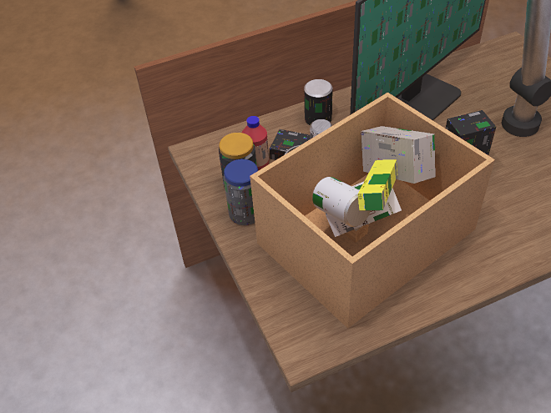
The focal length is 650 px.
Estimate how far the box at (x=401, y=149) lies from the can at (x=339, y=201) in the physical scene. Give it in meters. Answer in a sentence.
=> It comes to 0.19 m.
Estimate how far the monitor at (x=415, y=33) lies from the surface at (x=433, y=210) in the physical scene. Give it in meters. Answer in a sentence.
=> It comes to 0.54 m.
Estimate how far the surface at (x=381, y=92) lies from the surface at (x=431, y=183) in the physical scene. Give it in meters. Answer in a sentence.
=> It comes to 0.27 m.
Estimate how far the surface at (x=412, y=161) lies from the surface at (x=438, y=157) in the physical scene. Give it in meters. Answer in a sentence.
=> It comes to 0.11 m.
